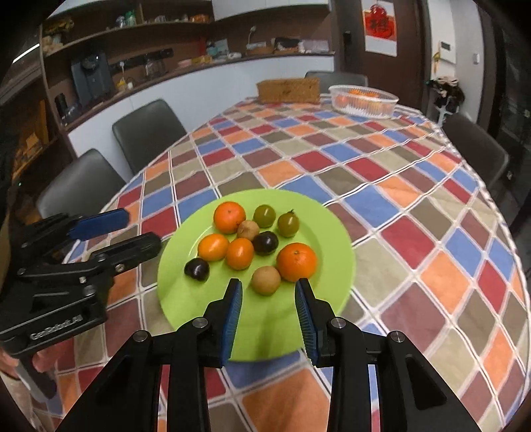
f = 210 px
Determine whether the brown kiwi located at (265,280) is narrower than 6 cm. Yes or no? yes
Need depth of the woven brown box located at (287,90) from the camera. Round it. approximately 68 cm
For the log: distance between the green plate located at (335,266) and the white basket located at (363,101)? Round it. approximately 61 cm
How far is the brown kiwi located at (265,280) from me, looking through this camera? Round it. approximately 19 cm
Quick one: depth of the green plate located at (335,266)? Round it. approximately 20 cm
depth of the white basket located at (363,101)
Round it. approximately 52 cm
